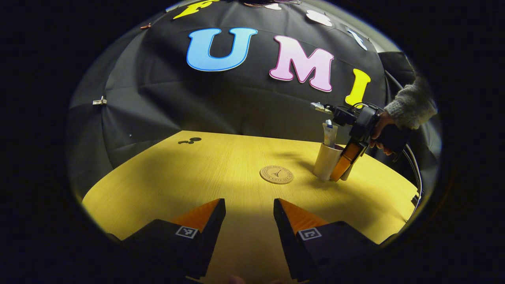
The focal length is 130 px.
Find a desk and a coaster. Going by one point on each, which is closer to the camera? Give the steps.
Desk: at (205, 173), depth ≈ 28.9 cm
Coaster: at (276, 174), depth ≈ 31.8 cm
Depths: 28.9 < 31.8
Closer to the camera: desk
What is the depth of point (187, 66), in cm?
42.6
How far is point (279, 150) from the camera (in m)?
0.502
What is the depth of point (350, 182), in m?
0.282
